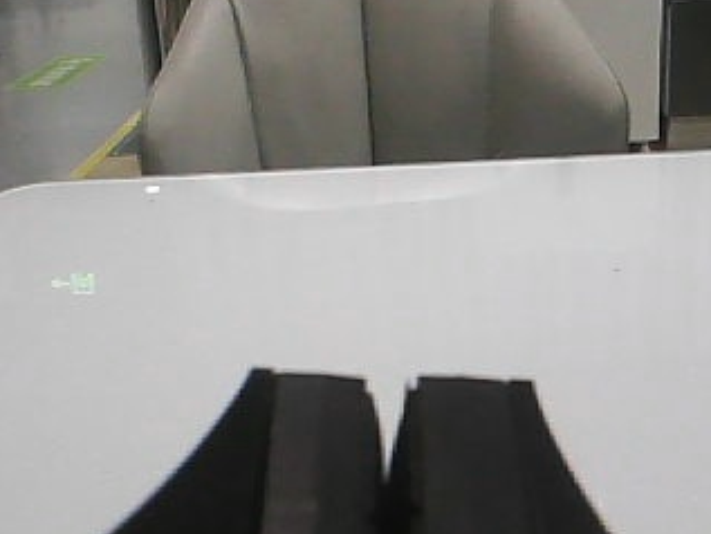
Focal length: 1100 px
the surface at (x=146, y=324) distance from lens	25 inches
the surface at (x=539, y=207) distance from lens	31 inches
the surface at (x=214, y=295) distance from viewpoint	27 inches
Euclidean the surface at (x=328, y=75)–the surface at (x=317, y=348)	24 inches
